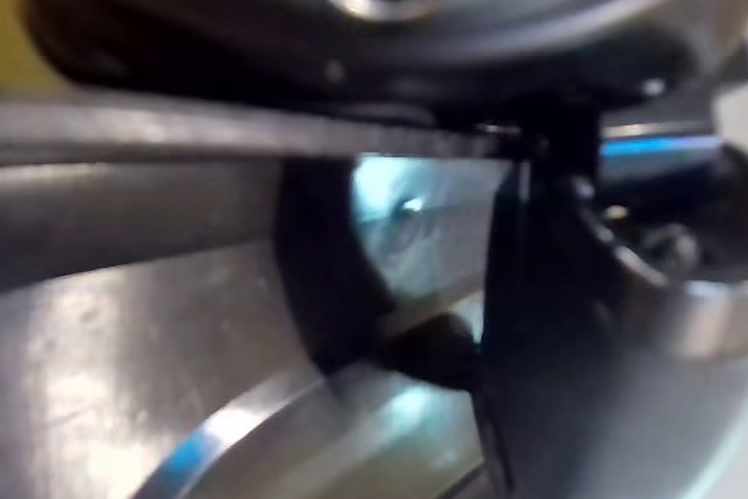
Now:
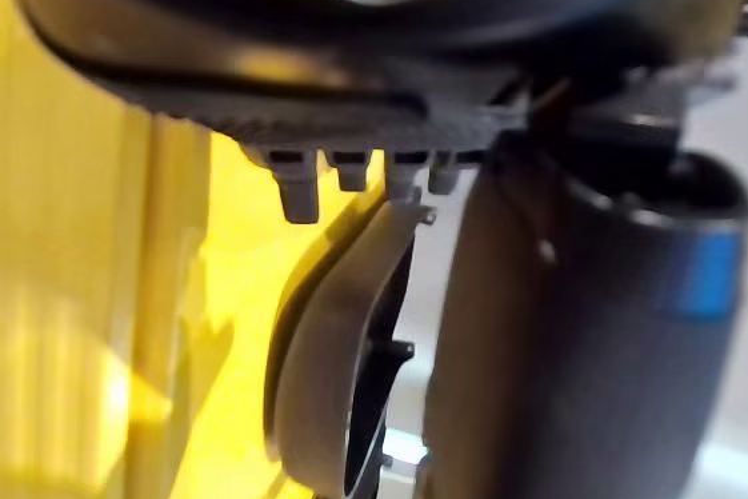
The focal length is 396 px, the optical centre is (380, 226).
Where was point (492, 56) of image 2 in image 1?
moved
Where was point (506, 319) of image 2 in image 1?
on the gripper
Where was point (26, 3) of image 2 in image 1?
on the gripper
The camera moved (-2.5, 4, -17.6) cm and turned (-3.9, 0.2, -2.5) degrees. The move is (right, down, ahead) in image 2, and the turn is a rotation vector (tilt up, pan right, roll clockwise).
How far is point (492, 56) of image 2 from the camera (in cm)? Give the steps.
In image 1: it moved, so can't triangulate
Depth ≈ 4.8 cm
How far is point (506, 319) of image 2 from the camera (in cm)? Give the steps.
In image 1: it moves with the camera, so can't triangulate
Depth ≈ 5.4 cm
